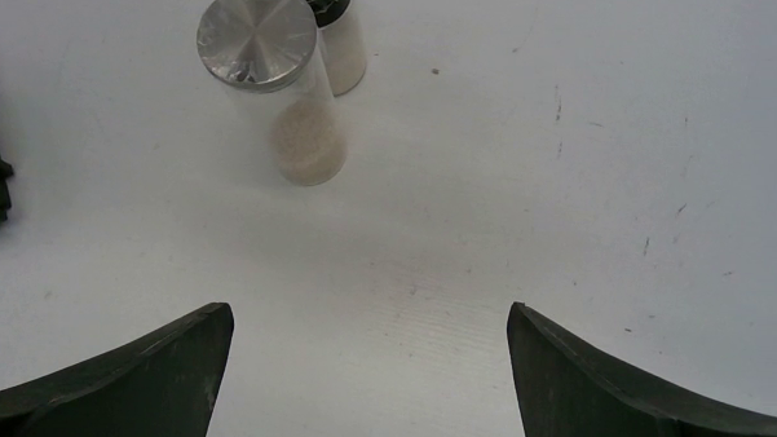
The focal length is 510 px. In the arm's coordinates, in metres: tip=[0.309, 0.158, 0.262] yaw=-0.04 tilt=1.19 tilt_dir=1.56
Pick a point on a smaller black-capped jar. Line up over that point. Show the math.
Smaller black-capped jar: at (340, 51)
Where the gripper would land: (402, 377)
Gap right in the image ≈ -0.047 m
Gap up in the image ≈ 0.242 m
Image right, in the arm's axes = (cos(yaw), sin(yaw)) = (cos(-0.04), sin(-0.04)) = (0.999, -0.040)
Image up, in the arm's axes = (-sin(yaw), cos(yaw)) = (0.040, 0.999)
Move = gap right * image right + gap up * image up = -0.047 * (0.999, -0.040) + 0.242 * (0.040, 0.999) = (-0.037, 0.244) m
New position = tip + move = (0.309, 0.158) + (-0.037, 0.244) = (0.272, 0.402) m
Distance to move = sqrt((-0.037)^2 + 0.244^2) = 0.247 m
Lined up already (within 0.02 m)? 0.247 >= 0.02, so no
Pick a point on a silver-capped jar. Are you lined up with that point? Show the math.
Silver-capped jar: at (257, 39)
Where the gripper would land: (402, 377)
Gap right in the image ≈ -0.075 m
Gap up in the image ≈ 0.172 m
Image right, in the arm's axes = (cos(yaw), sin(yaw)) = (cos(-0.04), sin(-0.04)) = (0.999, -0.040)
Image up, in the arm's axes = (-sin(yaw), cos(yaw)) = (0.040, 0.999)
Move = gap right * image right + gap up * image up = -0.075 * (0.999, -0.040) + 0.172 * (0.040, 0.999) = (-0.068, 0.175) m
New position = tip + move = (0.309, 0.158) + (-0.068, 0.175) = (0.241, 0.333) m
Distance to move = sqrt((-0.068)^2 + 0.175^2) = 0.188 m
Lined up (within 0.02 m)? 0.188 >= 0.02, so no
